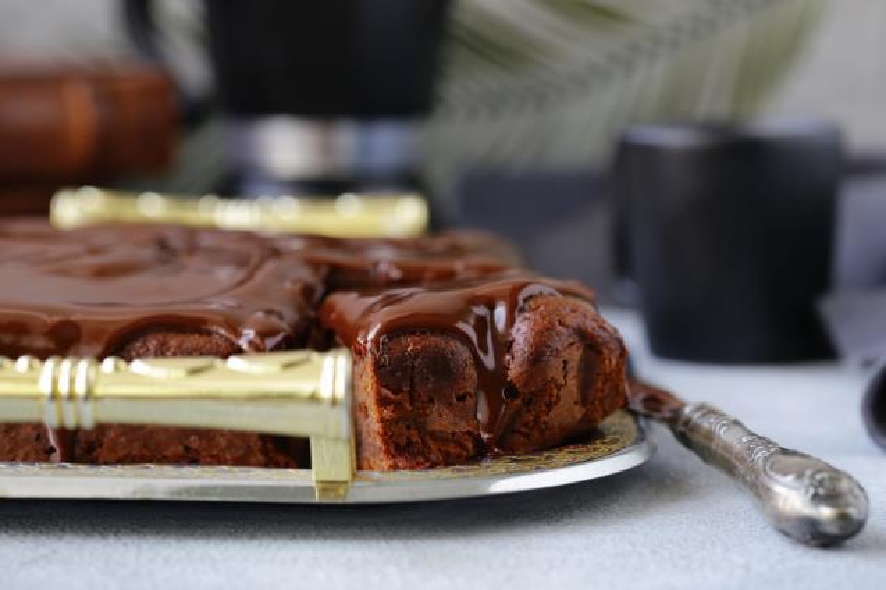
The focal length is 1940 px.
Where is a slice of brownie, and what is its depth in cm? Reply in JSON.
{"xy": [476, 366], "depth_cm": 52.7}
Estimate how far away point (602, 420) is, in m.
0.55
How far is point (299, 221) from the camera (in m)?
0.77
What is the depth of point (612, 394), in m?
0.55
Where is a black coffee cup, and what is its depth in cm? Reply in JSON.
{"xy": [729, 237], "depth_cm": 70.6}
